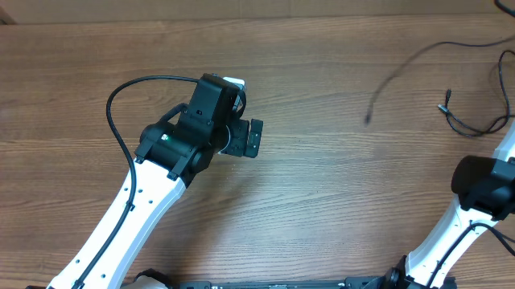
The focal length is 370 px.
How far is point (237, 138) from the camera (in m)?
0.626
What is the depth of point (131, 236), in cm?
41.4
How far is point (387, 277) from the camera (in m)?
0.727
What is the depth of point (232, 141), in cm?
62.9
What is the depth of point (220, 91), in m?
0.492
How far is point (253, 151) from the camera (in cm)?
64.4
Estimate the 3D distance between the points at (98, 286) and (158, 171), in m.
0.139
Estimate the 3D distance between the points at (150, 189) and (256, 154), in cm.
24.8
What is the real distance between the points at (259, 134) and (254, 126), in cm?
1.8
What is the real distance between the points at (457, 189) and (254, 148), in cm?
32.6
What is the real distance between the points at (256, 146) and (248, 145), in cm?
1.5
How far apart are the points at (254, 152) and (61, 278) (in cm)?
35.0
